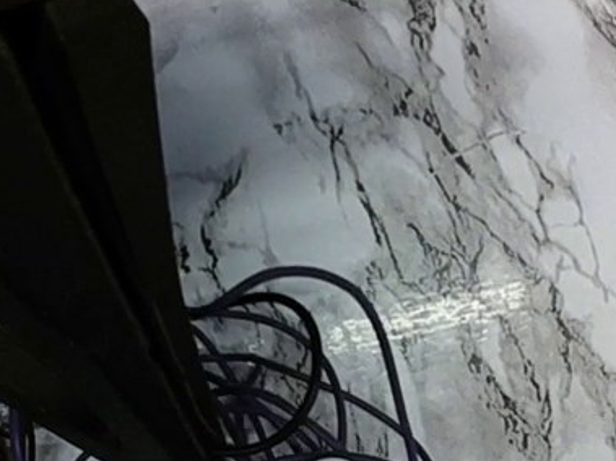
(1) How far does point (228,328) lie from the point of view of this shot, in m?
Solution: 0.134 m.
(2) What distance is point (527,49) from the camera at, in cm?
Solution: 14.9 cm.
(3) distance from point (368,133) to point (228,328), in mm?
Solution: 61 mm.
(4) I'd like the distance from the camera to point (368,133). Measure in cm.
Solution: 14.3 cm.
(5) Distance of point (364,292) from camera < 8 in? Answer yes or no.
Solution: Yes.
